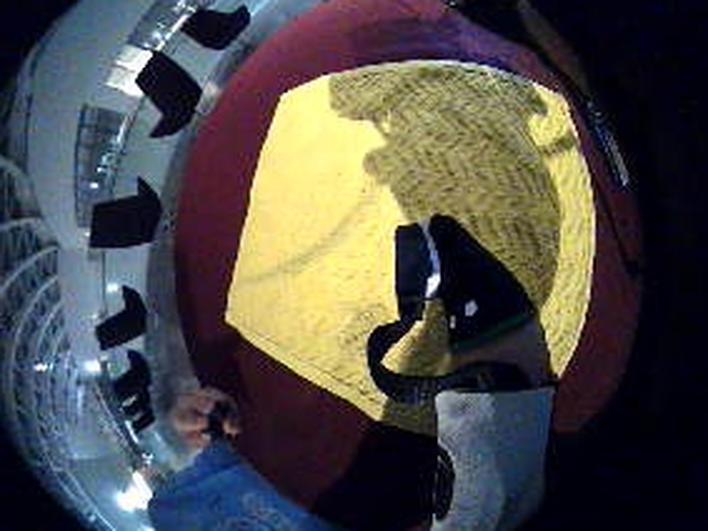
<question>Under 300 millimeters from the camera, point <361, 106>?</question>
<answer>yes</answer>
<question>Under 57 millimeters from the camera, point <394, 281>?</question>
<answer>no</answer>
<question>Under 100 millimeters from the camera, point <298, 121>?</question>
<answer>no</answer>
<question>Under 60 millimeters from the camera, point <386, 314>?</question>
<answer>no</answer>
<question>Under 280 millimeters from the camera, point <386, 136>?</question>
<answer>yes</answer>
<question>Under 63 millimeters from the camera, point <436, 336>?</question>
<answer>no</answer>
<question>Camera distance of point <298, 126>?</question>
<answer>I'd estimate 147 millimeters.</answer>
